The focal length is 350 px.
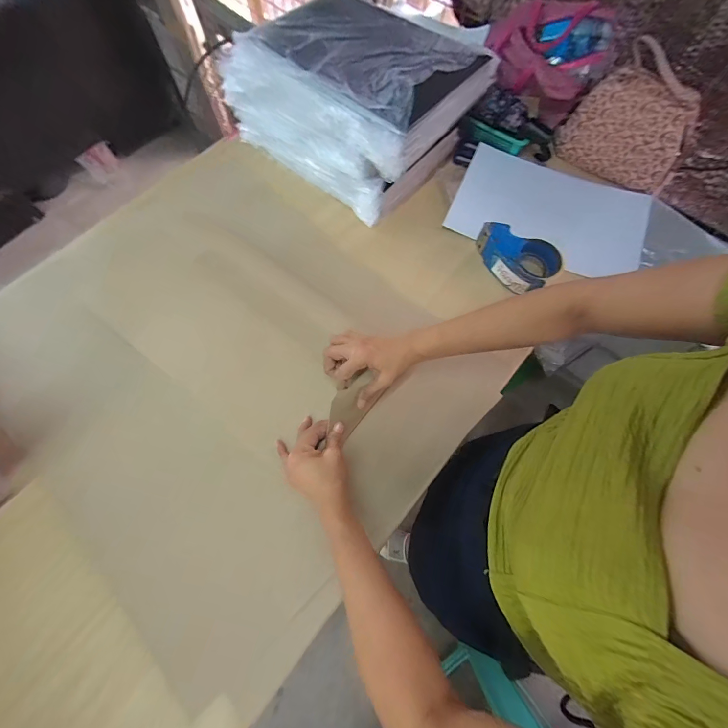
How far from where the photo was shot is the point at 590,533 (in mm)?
205

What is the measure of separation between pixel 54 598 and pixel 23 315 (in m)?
0.475

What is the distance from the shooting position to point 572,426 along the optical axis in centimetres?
26.6

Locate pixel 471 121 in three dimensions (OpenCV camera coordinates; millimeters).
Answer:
(241, -545, 782)

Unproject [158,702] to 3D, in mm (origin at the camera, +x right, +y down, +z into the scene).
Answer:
(-269, 443, 456)

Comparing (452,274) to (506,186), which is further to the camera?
(506,186)

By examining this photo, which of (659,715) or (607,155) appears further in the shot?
(607,155)

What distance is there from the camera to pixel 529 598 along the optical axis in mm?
230

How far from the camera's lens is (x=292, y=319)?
567mm

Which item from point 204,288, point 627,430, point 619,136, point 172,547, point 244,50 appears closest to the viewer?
point 627,430

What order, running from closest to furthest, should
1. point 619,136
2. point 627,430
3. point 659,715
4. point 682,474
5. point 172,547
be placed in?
point 659,715 → point 682,474 → point 627,430 → point 172,547 → point 619,136

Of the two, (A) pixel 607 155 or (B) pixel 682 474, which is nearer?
(B) pixel 682 474

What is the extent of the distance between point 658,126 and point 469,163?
0.358 meters

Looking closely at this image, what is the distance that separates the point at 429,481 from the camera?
55.8 cm

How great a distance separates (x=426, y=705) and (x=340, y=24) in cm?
103.0

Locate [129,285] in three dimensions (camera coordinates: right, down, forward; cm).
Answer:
(-39.8, -13.3, 59.1)

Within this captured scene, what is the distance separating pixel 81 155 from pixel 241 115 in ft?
6.667

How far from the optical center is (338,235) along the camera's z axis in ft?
2.347

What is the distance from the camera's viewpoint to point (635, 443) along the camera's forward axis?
22.1cm

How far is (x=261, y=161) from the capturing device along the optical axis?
32.18 inches

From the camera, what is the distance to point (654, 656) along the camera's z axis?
15.6 cm

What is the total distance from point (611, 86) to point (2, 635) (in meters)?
1.409

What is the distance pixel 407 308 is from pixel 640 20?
0.774 meters
